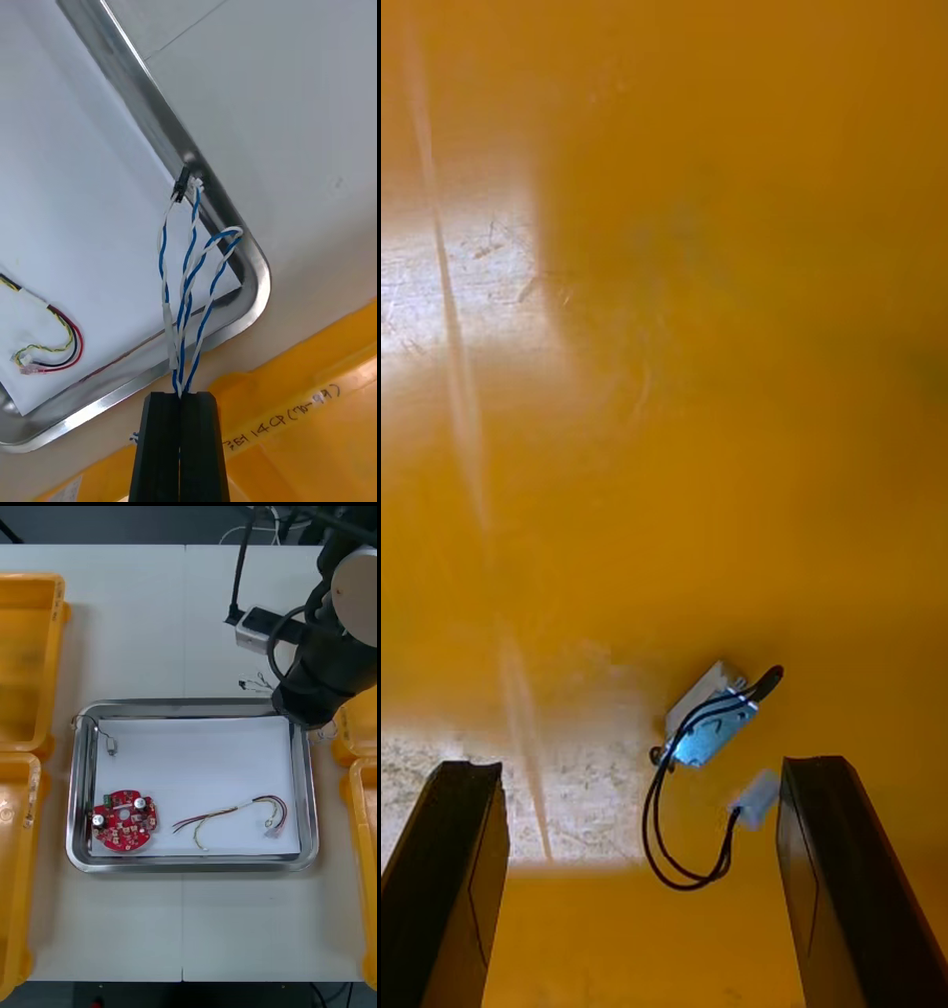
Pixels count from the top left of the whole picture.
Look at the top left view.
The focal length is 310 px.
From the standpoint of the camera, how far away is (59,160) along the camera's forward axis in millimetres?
213

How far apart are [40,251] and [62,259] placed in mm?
17

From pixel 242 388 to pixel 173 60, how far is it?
0.770ft

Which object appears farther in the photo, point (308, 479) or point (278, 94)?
point (308, 479)

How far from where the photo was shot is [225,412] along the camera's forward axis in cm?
21.4

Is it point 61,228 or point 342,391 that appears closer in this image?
point 342,391

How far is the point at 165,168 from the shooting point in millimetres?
213

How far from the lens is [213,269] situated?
0.23 m

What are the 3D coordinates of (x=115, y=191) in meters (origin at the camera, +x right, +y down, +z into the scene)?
(-0.047, -0.042, 0.217)

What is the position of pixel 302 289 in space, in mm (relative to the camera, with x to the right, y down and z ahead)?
(93, 30, 238)

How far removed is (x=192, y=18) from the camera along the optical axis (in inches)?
7.58

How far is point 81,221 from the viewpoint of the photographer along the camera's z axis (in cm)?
22.2

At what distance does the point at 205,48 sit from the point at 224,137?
5.6 cm

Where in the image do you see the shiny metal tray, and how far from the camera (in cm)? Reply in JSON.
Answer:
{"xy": [252, 267], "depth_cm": 20.8}

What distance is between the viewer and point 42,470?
0.28 meters

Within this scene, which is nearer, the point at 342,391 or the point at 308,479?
the point at 342,391

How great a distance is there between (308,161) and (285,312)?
0.11 m

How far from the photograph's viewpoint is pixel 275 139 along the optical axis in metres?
0.21
